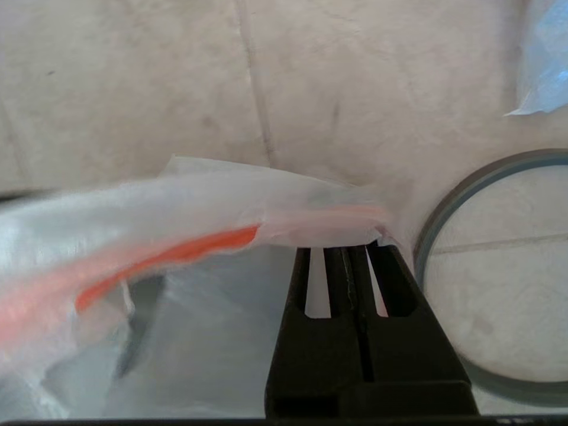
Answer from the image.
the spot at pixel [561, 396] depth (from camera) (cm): 36.1
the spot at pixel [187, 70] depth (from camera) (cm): 37.8
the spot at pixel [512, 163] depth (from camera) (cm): 31.8
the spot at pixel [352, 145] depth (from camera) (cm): 35.2
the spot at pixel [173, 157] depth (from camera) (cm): 40.5
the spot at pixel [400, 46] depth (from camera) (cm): 31.8
